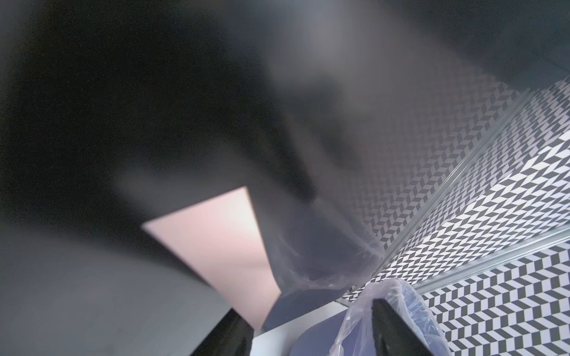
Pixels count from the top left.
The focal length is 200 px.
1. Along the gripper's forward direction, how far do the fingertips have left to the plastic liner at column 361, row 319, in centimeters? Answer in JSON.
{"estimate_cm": 13.4}
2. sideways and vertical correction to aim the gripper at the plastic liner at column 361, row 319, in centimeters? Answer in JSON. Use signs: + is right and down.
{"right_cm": 10.3, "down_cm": 23.6}
